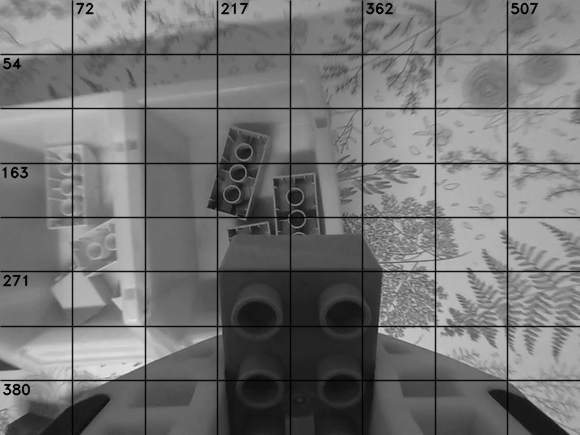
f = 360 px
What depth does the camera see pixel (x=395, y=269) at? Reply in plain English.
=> Depth: 0.270 m.
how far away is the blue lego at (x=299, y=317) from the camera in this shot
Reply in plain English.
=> Roughly 0.071 m from the viewpoint.
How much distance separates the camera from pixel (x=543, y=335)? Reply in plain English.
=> Approximately 0.258 m.
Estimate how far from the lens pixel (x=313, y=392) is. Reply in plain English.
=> Depth: 0.074 m.
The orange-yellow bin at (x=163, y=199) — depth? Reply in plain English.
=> Estimated at 0.231 m.
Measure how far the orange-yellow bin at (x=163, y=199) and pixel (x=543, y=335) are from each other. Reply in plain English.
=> 0.288 m
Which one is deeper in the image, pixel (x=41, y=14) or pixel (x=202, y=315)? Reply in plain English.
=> I think pixel (x=41, y=14).
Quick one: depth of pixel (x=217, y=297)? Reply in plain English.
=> Estimated at 0.277 m.
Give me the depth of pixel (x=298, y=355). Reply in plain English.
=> Around 0.073 m.
